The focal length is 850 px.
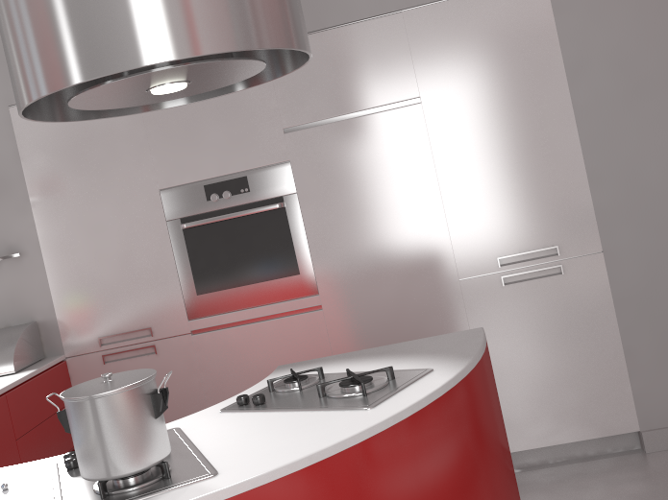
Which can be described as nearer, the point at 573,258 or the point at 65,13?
the point at 65,13

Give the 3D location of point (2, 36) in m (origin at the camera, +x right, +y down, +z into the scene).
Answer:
(-0.68, -0.44, 1.70)

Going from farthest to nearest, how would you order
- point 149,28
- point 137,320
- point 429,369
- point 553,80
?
point 137,320, point 553,80, point 429,369, point 149,28

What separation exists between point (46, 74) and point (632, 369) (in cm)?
286

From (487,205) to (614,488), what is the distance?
47.8 inches

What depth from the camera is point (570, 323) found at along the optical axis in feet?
12.0

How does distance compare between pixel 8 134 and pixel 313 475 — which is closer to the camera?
pixel 313 475

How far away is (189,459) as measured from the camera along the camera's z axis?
5.67 ft

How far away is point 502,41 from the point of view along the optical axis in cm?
356

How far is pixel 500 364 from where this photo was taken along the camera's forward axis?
3.69m

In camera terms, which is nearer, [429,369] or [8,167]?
[429,369]

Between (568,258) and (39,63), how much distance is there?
259 cm

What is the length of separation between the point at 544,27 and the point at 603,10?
0.24m

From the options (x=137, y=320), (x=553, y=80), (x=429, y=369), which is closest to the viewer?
(x=429, y=369)

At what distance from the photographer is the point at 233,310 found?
3.76 metres

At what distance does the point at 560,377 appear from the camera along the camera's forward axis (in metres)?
3.67

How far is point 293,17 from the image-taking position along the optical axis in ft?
5.65

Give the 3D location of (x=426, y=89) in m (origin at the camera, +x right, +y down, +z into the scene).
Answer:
(0.39, -0.68, 3.61)

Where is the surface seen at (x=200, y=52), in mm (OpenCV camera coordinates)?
(-246, -364, 1546)

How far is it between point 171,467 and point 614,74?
2.63 meters

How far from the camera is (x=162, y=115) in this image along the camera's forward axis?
12.1 ft

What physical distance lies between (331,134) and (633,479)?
1.84 meters

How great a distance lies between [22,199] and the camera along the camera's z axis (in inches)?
149
